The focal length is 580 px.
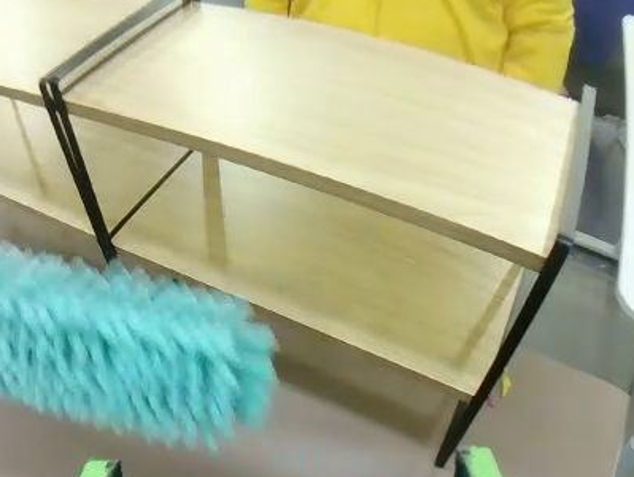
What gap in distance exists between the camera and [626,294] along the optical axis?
0.692 metres

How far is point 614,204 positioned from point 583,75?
438 millimetres

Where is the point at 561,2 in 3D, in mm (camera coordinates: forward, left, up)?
(629, -303, 297)

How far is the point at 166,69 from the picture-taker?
1.521 ft

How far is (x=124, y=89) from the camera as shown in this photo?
0.443m

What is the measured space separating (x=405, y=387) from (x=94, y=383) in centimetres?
41.0

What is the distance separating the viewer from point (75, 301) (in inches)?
12.51

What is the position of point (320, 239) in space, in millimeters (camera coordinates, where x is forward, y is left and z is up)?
(581, -3, -1)

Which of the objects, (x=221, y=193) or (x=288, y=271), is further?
(x=221, y=193)

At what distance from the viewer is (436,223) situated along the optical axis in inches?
14.14

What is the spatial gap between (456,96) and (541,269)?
0.169 m

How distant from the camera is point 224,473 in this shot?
56.8cm

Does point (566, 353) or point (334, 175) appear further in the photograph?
point (566, 353)

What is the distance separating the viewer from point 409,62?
0.475 meters

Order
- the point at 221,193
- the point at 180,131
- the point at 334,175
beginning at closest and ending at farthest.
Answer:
1. the point at 334,175
2. the point at 180,131
3. the point at 221,193

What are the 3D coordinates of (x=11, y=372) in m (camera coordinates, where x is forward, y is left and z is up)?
(0.314, 0.189, -0.080)

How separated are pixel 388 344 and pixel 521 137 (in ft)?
0.688

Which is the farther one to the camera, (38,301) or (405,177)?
(405,177)

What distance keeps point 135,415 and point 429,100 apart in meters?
0.314

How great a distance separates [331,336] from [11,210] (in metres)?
0.616

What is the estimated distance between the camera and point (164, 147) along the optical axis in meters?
0.685

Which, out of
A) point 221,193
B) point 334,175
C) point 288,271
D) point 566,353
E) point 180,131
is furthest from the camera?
point 566,353

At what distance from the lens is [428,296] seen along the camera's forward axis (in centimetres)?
53.3
